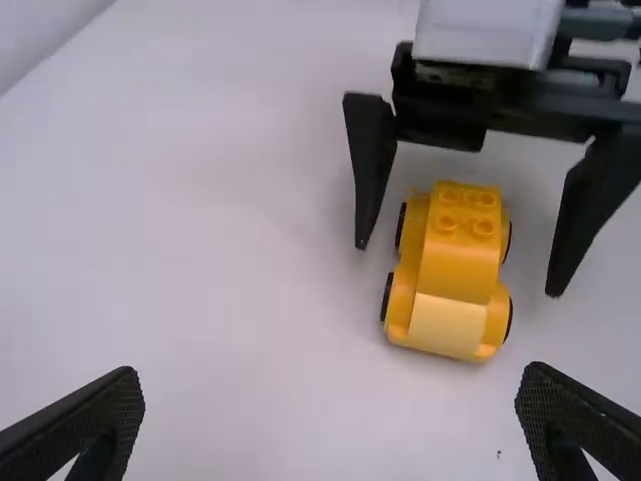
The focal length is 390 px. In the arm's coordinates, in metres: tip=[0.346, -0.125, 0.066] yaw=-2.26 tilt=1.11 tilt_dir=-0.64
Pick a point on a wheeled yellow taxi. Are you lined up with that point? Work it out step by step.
Wheeled yellow taxi: at (461, 269)
Going straight down, the gripper lands at: (355, 456)
Gap right in the picture ≈ 0.051 m
Gap up in the picture ≈ 0.062 m
Picture right, in the arm's axes = (cos(yaw), sin(yaw)) = (cos(-2.26), sin(-2.26)) = (-0.636, -0.772)
Picture up, in the arm's axes = (-sin(yaw), cos(yaw)) = (0.772, -0.636)
Move = gap right * picture right + gap up * picture up = 0.051 * (-0.636, -0.772) + 0.062 * (0.772, -0.636) = (0.015, -0.079) m
Target = tip + move = (0.346, -0.125) + (0.015, -0.079) = (0.361, -0.204) m
Length of the move = sqrt(0.015^2 + (-0.079)^2) = 0.080 m
Lined up (within 0.02 m)? 0.080 >= 0.02, so no
